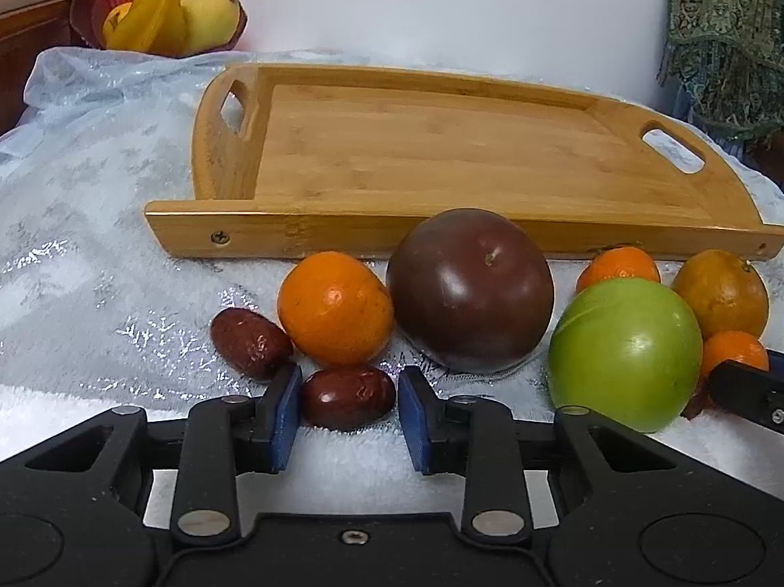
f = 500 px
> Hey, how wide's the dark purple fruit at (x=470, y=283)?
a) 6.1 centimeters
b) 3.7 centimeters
a)
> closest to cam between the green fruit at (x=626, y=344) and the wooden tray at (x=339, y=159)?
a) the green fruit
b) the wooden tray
a)
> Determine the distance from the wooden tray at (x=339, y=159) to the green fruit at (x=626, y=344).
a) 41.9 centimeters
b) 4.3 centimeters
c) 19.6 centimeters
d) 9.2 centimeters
c)
